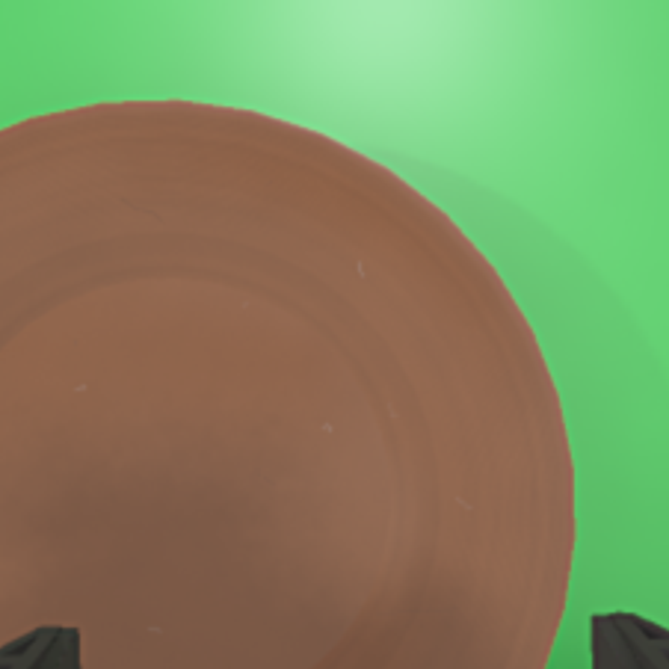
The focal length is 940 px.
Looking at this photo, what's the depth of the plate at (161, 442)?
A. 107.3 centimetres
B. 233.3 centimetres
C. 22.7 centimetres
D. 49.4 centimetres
C.
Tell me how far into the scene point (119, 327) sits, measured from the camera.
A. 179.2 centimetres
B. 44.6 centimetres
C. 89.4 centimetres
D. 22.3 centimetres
D.
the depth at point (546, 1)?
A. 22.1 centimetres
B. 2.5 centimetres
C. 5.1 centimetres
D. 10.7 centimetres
A.
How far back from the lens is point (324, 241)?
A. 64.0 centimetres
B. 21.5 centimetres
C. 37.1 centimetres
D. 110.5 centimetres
B.
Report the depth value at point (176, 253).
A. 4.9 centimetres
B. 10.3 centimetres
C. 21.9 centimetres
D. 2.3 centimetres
C.
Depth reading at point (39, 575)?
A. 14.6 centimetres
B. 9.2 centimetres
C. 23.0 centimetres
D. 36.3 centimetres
C.
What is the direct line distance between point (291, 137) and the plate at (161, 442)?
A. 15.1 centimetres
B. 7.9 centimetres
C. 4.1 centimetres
B.
